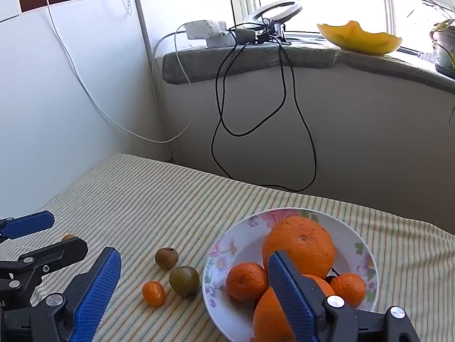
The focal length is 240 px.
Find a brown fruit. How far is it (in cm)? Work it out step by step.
Position in the image: (166, 257)
Edges: (154, 258), (178, 258)
Span in pixels = 178 - 154 = 24 px
True span ≈ 2.8 cm
Distance = focal length × true span / span in pixels = 240 × 2.8 / 24 = 28.0 cm
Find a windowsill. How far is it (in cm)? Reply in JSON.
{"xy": [200, 62], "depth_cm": 49.6}
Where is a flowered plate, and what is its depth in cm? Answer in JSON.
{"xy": [239, 245], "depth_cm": 25.4}
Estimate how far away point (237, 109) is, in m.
0.514
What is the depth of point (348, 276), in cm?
16.2
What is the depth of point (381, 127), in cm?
34.2
